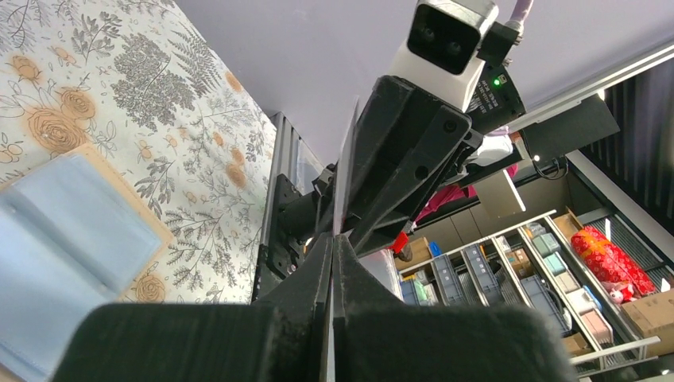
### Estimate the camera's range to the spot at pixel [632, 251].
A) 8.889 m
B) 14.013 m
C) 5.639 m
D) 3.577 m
D

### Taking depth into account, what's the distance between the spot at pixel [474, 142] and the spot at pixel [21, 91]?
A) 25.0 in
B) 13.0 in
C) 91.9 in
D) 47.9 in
B

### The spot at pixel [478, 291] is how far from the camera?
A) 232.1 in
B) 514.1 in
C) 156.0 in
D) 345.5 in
C

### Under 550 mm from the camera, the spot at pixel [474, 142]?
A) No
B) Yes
B

